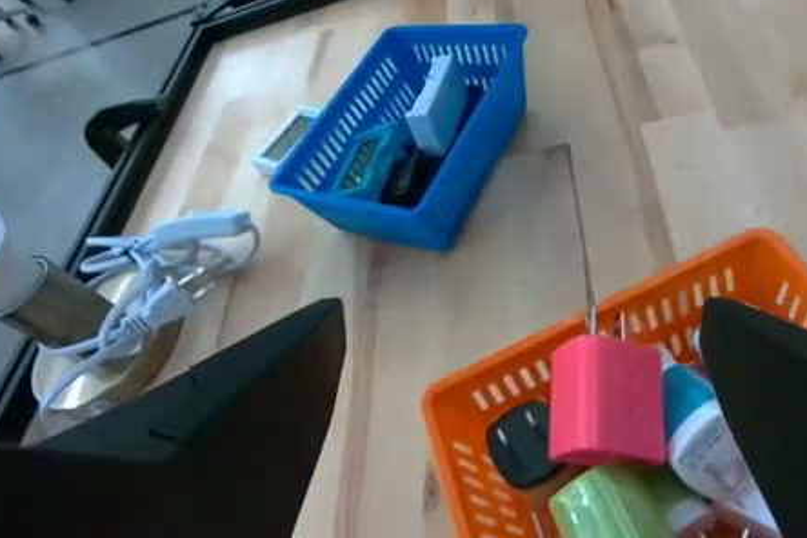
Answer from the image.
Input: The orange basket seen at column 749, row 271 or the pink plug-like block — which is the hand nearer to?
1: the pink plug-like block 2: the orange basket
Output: 1
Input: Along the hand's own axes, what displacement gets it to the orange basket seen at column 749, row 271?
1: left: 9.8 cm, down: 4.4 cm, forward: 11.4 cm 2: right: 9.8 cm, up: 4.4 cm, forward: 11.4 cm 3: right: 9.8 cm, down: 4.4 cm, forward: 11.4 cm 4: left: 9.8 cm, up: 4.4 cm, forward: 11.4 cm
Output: 3
